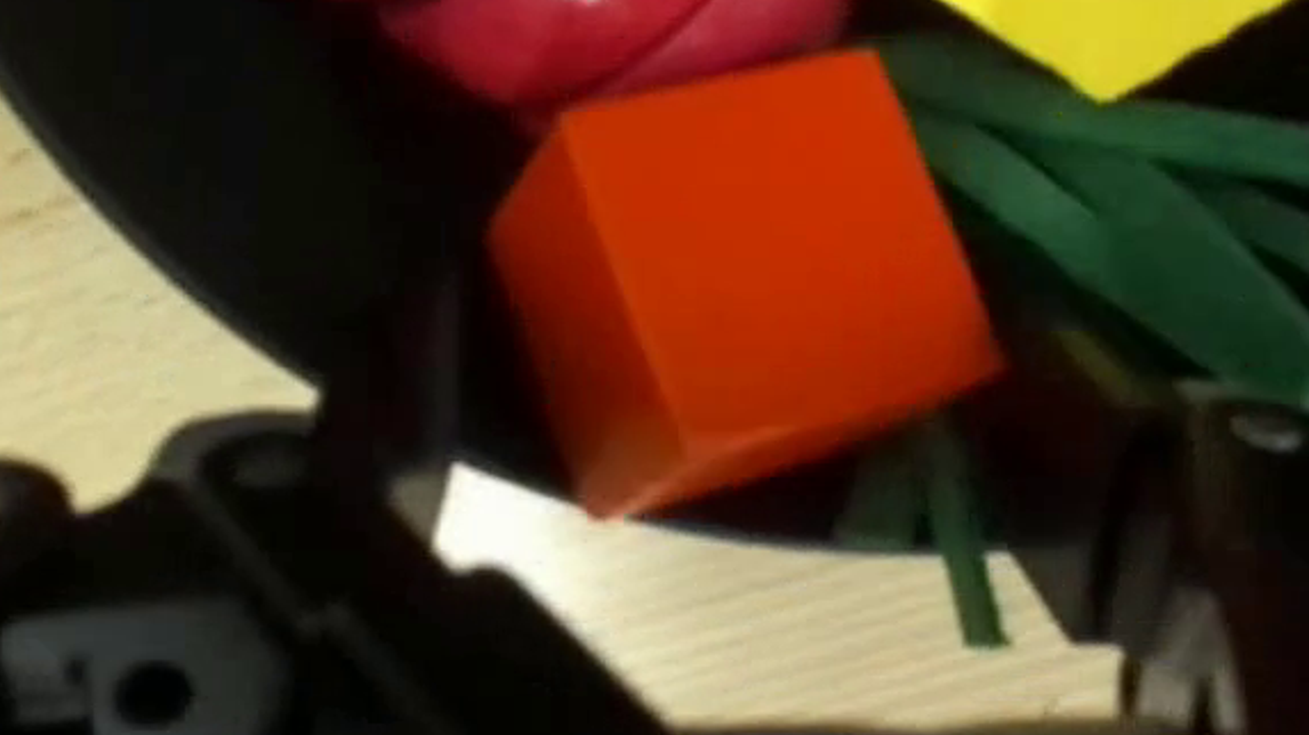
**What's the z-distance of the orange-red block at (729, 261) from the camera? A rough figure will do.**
It's 14 cm away.

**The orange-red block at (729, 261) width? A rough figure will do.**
Probably around 4 cm.

